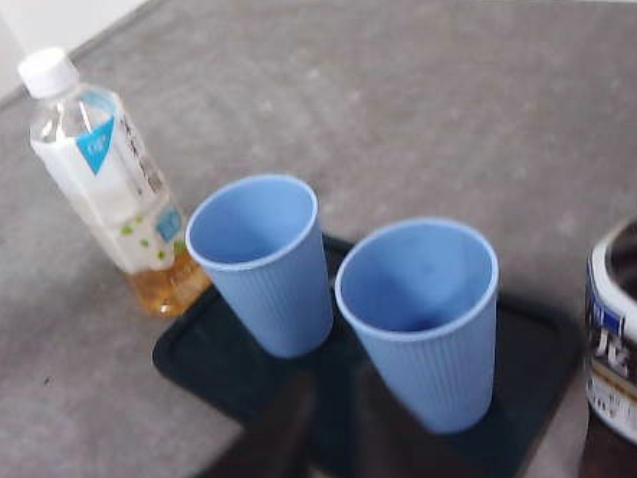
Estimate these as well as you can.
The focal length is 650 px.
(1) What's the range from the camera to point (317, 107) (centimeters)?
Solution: 66.9 cm, roughly.
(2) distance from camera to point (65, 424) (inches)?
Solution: Roughly 18.1 in from the viewpoint.
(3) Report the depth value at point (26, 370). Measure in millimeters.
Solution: 506 mm, roughly.
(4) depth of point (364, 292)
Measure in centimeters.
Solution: Point (364, 292) sits about 36.0 cm away.
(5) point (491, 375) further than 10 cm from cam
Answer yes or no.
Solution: yes
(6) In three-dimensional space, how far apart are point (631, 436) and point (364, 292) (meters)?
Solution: Approximately 0.149 m.
